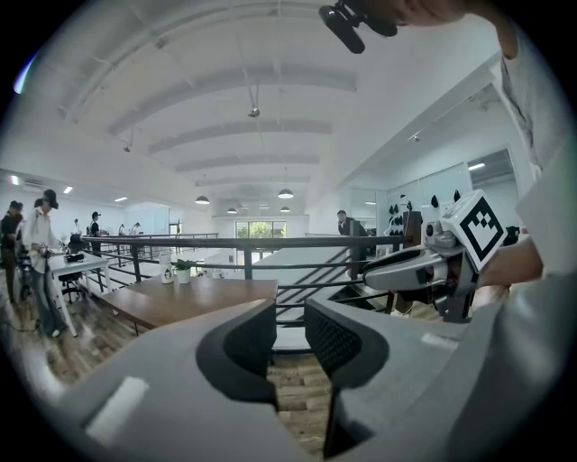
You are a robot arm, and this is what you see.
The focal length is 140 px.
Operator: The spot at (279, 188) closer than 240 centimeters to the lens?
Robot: No.
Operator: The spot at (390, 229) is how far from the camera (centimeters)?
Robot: Around 341.6 centimeters.
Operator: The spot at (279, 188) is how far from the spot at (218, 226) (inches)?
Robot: Around 122.6 inches.
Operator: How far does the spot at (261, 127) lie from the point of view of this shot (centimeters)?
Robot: Around 283.4 centimeters.
